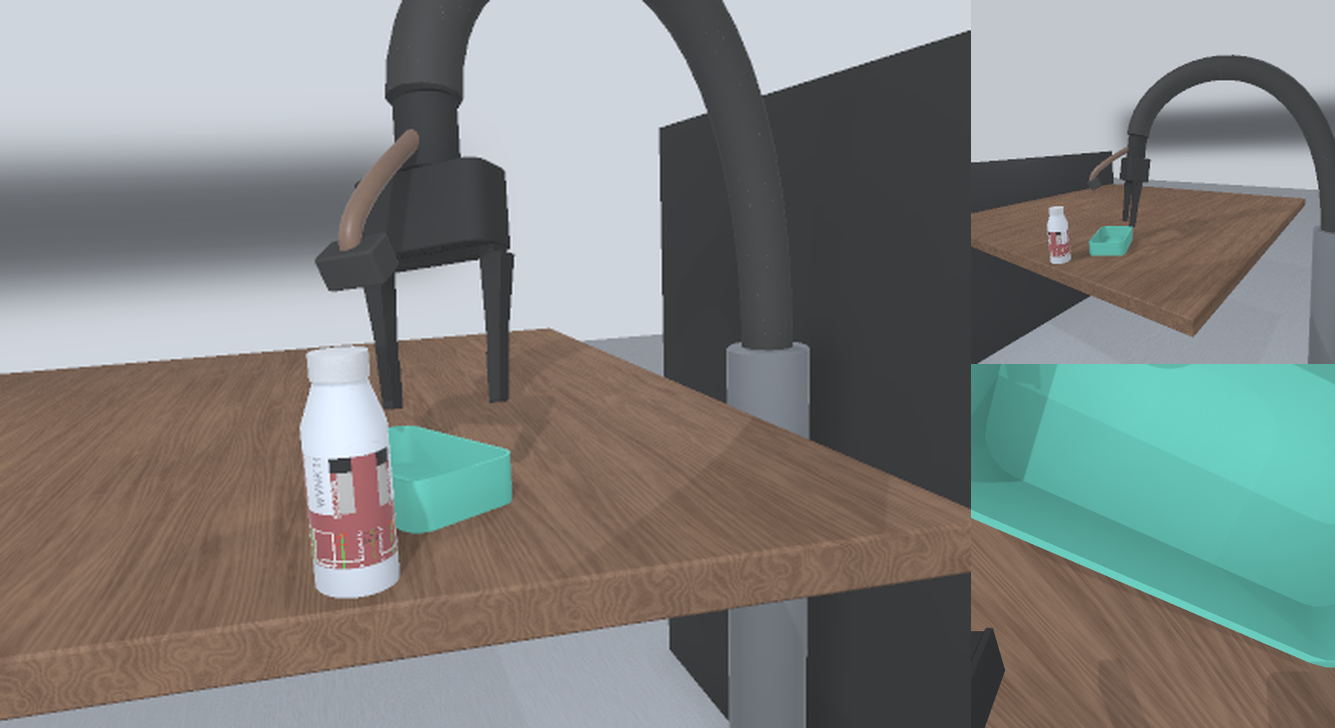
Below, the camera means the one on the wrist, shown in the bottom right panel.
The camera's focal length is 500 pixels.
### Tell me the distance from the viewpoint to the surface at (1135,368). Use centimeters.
approximately 13.7 centimeters

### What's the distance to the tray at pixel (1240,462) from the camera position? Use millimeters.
approximately 142 millimeters

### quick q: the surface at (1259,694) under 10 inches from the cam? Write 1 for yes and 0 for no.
1

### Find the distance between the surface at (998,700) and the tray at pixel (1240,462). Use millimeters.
approximately 132 millimeters

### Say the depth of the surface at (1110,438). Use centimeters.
approximately 14.5 centimeters

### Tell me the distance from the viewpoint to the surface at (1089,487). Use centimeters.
approximately 15.3 centimeters

